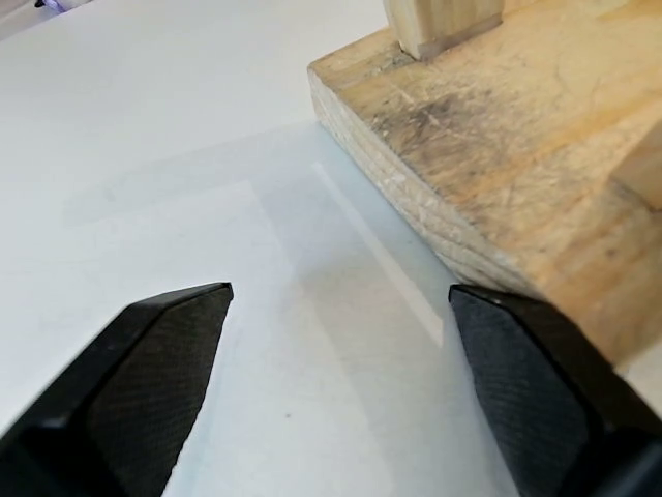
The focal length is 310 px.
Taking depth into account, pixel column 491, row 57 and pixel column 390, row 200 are 0.07 m apart.
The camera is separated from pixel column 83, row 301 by 0.12 m.
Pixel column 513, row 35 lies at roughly 0.12 m from the camera.
